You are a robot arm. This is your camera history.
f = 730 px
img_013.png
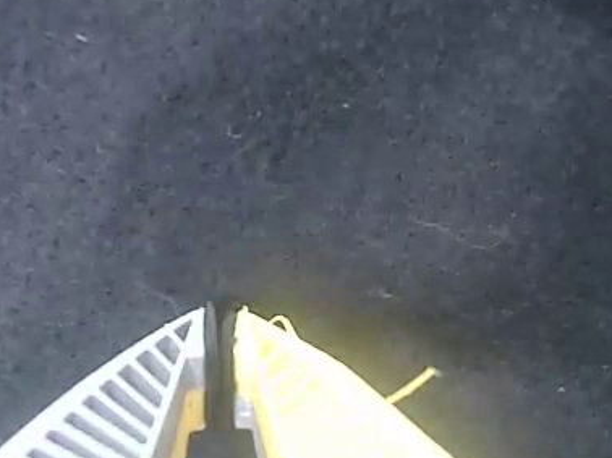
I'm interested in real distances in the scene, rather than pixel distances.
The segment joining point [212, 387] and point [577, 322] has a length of 5.8 centimetres.
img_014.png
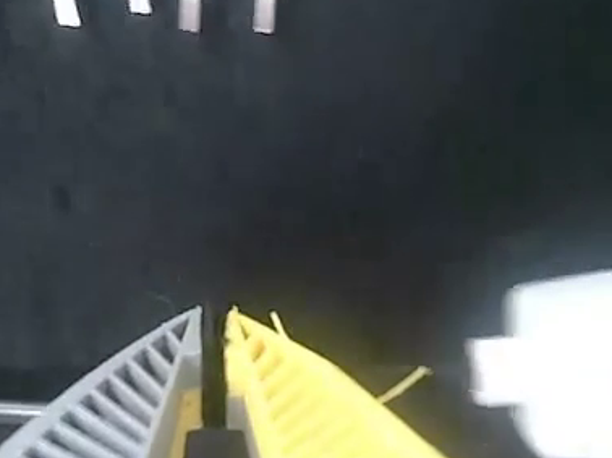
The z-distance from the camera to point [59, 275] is 13.2 centimetres.
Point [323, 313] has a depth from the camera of 13.3 centimetres.
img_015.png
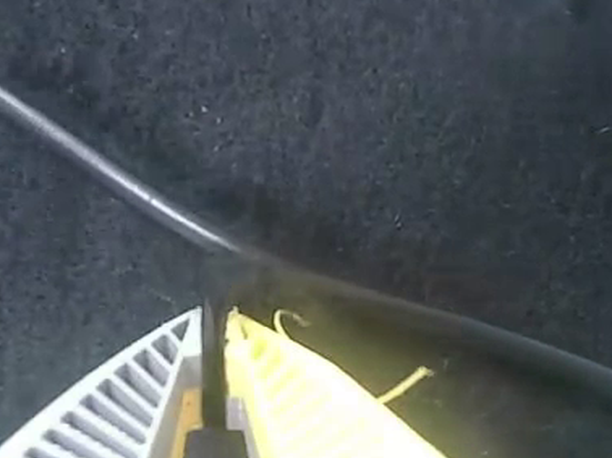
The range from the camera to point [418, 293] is 12.6 centimetres.
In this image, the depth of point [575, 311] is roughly 12.6 centimetres.
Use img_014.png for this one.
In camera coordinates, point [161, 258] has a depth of 13.2 centimetres.
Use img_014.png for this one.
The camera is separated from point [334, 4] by 12.9 centimetres.
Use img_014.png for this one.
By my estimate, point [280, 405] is 10.1 centimetres from the camera.
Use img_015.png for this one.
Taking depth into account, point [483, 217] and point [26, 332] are 8.1 centimetres apart.
